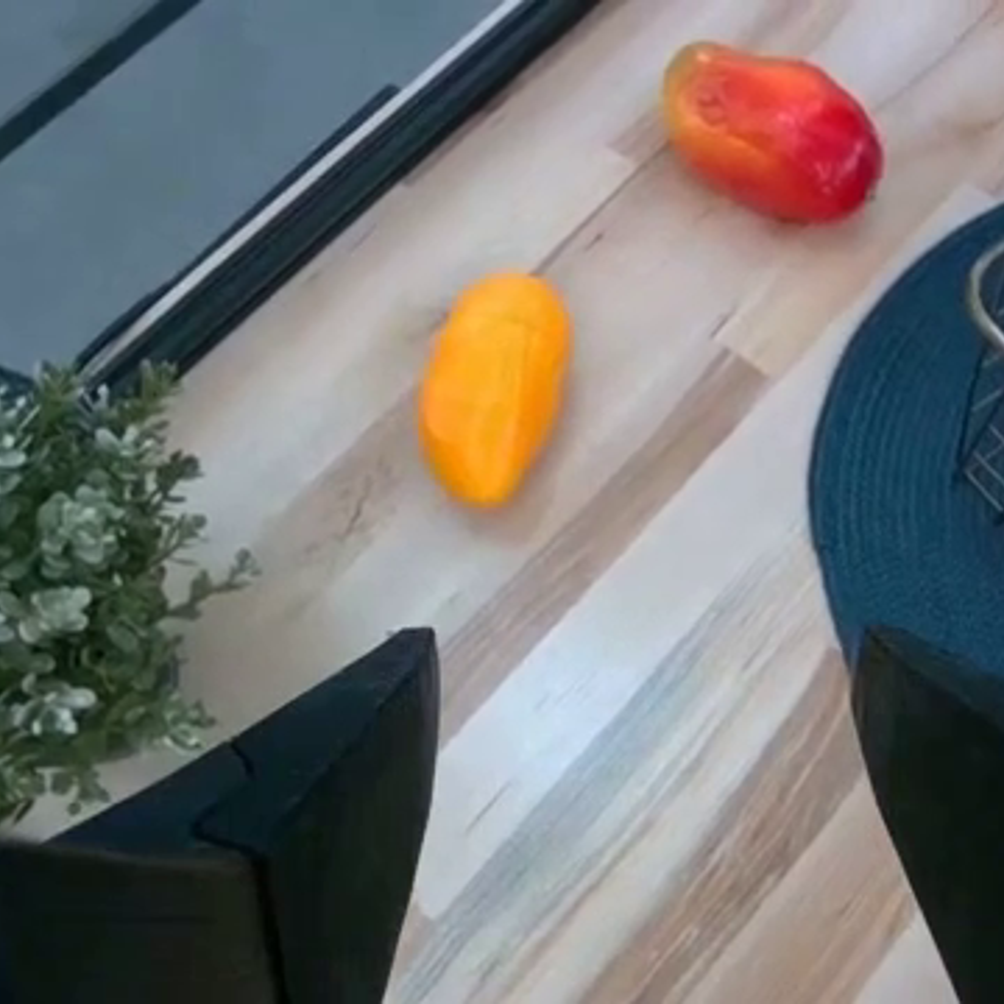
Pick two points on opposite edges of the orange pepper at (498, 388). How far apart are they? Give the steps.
Actual size: about 6.0 cm
Edges: (427, 365), (559, 409)
Size in the image = sqrt((559 - 427)^2 + (409 - 365)^2) = 139 px
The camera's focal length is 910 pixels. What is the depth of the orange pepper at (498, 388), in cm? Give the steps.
Distance = focal length * actual size / size in the image = 910 * 6.0 / 139 = 39.3 cm
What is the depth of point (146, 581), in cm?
27.5
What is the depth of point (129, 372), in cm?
44.0
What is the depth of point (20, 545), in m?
0.241
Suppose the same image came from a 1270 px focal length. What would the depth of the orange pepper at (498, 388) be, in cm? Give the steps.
Distance = focal length * actual size / size in the image = 1270 * 6.0 / 139 = 54.8 cm
